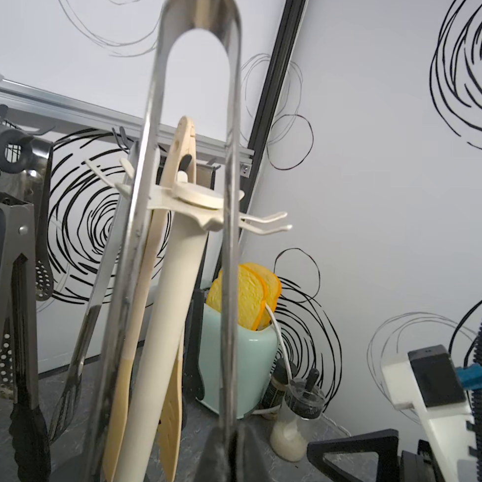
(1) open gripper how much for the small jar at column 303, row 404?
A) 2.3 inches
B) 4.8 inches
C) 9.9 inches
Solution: A)
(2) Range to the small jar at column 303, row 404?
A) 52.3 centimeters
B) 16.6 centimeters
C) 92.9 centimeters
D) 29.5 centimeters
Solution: A)
